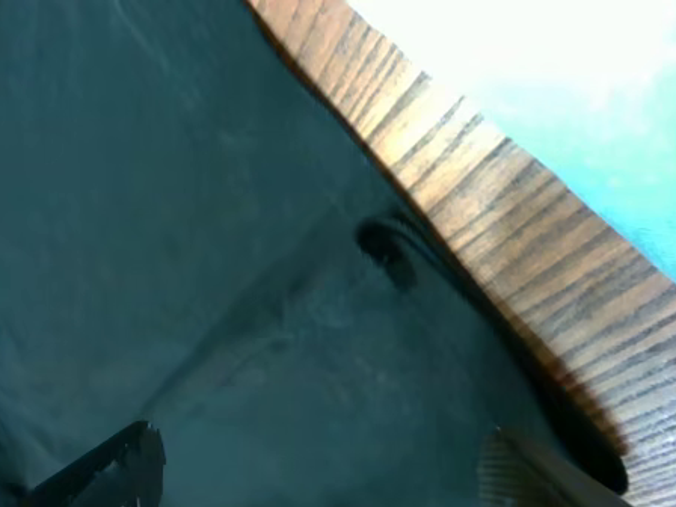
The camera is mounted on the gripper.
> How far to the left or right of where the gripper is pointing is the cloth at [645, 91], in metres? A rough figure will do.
right by 0.06 m
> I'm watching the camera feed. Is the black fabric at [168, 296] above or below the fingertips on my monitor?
above
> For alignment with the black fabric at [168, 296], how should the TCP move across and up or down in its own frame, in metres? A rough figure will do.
left by 0.07 m / down by 0.04 m
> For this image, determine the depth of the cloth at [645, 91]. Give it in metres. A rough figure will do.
0.09 m
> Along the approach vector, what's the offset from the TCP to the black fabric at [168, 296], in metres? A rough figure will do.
0.14 m
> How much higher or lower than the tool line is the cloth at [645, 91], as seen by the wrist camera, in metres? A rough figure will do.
up by 0.06 m
